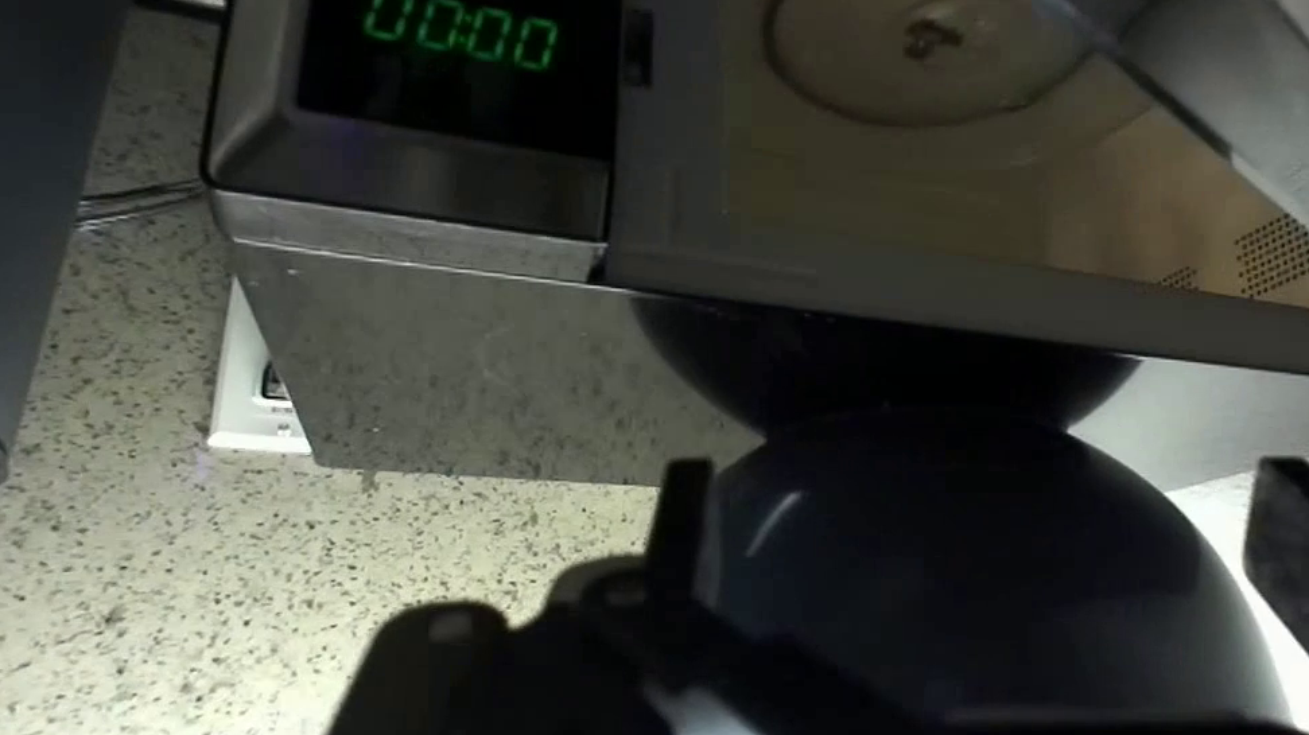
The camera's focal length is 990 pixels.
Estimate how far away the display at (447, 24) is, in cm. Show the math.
Actual size ≈ 7.3 cm
Edge pixels: (307, 15), (619, 37)
Apparent size = √((619 − 307)² + (37 − 15)²) = 313 px
Distance = focal length × actual size ÷ apparent size = 990 × 7.3 ÷ 313 = 23.1 cm
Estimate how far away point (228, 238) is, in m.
0.233
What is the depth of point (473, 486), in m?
0.553
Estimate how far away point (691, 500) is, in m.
0.140
